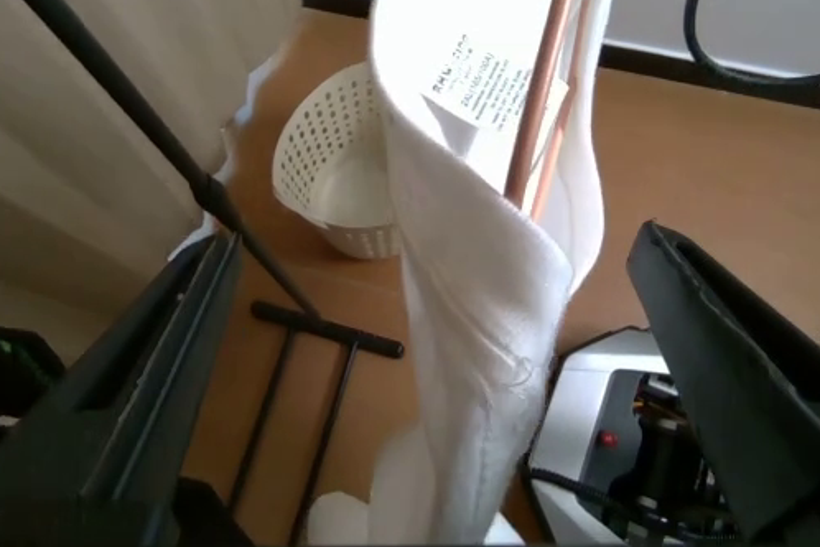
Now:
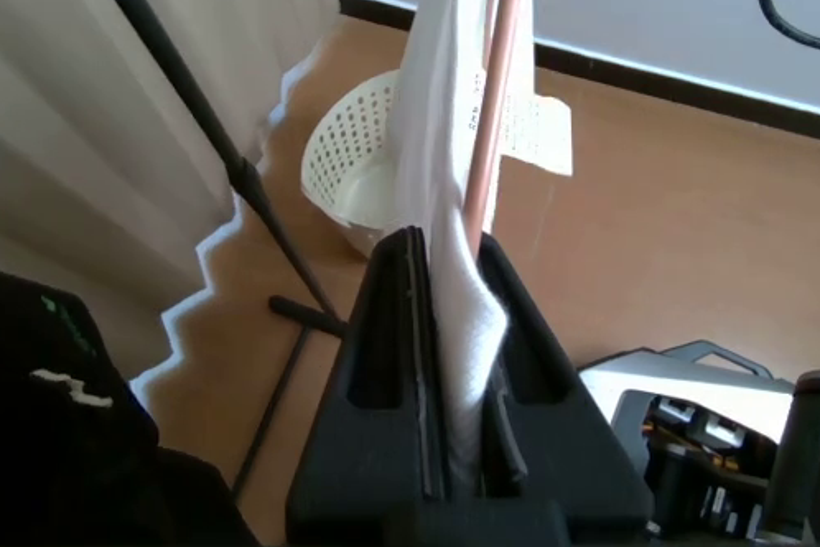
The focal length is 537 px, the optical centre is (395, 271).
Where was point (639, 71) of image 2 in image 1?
[606, 47]
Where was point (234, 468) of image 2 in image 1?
[228, 482]
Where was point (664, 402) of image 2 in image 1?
[653, 379]
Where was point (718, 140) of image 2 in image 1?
[688, 111]
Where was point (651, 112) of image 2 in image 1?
[620, 88]
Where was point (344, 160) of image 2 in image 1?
[317, 158]
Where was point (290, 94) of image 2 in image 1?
[256, 93]
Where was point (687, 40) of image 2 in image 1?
[651, 13]
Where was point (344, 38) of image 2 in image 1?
[309, 32]
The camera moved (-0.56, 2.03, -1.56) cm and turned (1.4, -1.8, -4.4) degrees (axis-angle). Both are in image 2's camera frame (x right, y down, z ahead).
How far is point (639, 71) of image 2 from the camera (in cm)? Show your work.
In image 1: (606, 47)
Lens distortion: small
Corrected for the turn = (606, 47) rotated by (-1.4, 1.8, 4.4) degrees = (640, 77)
Shift in y = 77 - 71 = 6 px, too small to triangulate
Depth ~ 150.3 cm
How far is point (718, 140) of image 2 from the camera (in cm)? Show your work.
In image 1: (688, 111)
Lens distortion: small
Corrected for the turn = (688, 111) rotated by (-1.4, 1.8, 4.4) degrees = (719, 146)
Shift in y = 146 - 140 = 6 px, too small to triangulate
Depth ~ 150.3 cm
